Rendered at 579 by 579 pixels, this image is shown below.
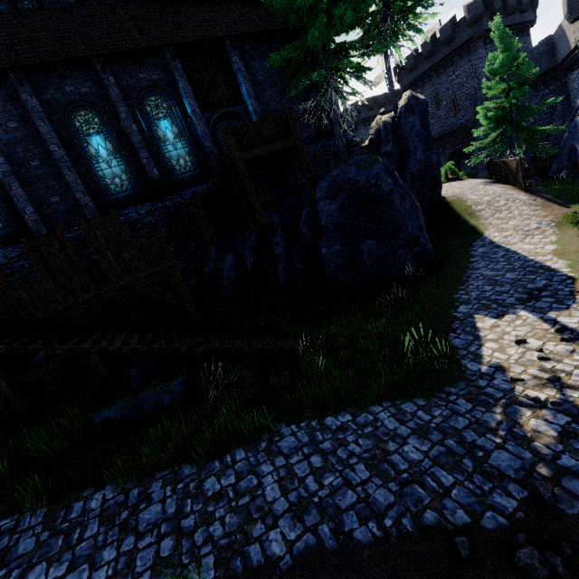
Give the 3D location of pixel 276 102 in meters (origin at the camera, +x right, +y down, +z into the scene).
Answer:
(-0.71, -10.08, 15.62)

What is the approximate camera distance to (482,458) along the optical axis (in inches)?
197

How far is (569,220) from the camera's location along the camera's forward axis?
524 inches

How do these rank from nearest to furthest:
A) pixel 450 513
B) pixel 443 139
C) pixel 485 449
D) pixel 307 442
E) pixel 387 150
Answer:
pixel 450 513 < pixel 485 449 < pixel 307 442 < pixel 387 150 < pixel 443 139

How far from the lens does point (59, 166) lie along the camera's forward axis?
12.1 meters

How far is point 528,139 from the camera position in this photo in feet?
68.3

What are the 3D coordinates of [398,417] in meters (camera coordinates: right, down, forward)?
(2.40, 2.82, 6.38)

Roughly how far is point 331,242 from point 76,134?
1194cm

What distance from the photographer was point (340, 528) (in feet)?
14.4

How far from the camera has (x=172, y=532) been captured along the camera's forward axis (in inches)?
192

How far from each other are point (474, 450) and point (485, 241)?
13.1m

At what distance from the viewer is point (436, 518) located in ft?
14.1

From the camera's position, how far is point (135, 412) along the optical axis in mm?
7852

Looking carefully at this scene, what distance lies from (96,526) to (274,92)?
18.3 m

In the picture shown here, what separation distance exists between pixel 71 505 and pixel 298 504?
4.68 meters

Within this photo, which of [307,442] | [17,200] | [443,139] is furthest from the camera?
[443,139]

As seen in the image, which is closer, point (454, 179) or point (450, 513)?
point (450, 513)

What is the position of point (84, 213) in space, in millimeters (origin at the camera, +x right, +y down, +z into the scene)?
(-8886, -3276, 12555)

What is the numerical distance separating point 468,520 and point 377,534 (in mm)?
1319

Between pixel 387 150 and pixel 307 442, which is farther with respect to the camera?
pixel 387 150

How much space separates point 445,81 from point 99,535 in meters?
47.2

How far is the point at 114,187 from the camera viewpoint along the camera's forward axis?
1298 centimetres
